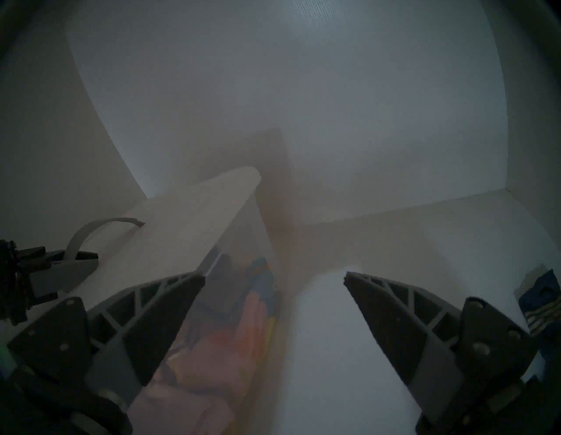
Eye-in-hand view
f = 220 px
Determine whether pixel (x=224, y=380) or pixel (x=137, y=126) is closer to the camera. Pixel (x=224, y=380).
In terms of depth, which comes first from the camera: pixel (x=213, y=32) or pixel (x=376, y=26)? Pixel (x=376, y=26).
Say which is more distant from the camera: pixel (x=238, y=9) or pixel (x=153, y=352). Pixel (x=238, y=9).
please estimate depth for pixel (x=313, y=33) Approximately 34.6 cm.
